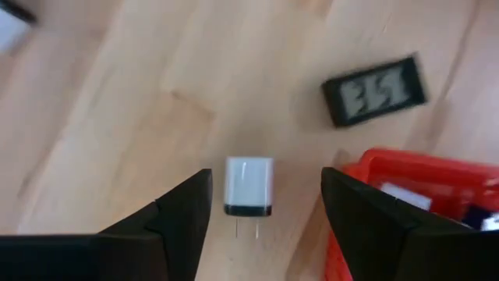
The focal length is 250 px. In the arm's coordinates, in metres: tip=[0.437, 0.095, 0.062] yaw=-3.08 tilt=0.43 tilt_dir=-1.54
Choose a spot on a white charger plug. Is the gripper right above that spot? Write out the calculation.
White charger plug: pixel (248, 186)
Going straight down, the gripper lands at: (265, 174)
Offset right in the picture ≈ -0.010 m
Offset up in the picture ≈ -0.006 m
Picture right, in the arm's axes = (cos(yaw), sin(yaw)) = (cos(-3.08), sin(-3.08)) = (-0.998, -0.062)
Picture up, in the arm's axes = (-sin(yaw), cos(yaw)) = (0.062, -0.998)
Move = offset right × picture right + offset up × picture up = -0.010 × (-0.998, -0.062) + (-0.006) × (0.062, -0.998) = (0.010, 0.007) m
Goal = tip + move = (0.437, 0.095) + (0.010, 0.007) = (0.447, 0.102) m
Length of the move = √(0.010² + 0.007²) = 0.012 m
Lined up (within 0.02 m)? 0.012 < 0.02, so yes
